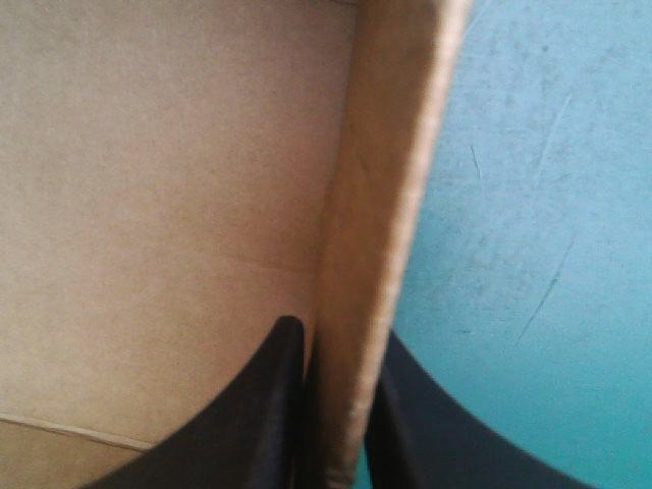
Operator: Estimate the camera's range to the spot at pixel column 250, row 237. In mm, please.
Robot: It's about 183 millimeters away.
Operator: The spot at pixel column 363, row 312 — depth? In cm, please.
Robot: That's 8.2 centimeters.
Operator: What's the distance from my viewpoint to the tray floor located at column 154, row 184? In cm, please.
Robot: I'd estimate 17.9 centimeters.
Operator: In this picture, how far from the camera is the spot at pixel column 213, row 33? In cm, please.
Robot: The depth is 17.1 centimeters.
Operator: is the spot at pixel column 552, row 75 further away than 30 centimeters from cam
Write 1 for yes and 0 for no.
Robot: 0
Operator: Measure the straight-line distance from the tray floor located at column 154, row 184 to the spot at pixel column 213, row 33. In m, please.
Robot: Somewhere around 0.056 meters.
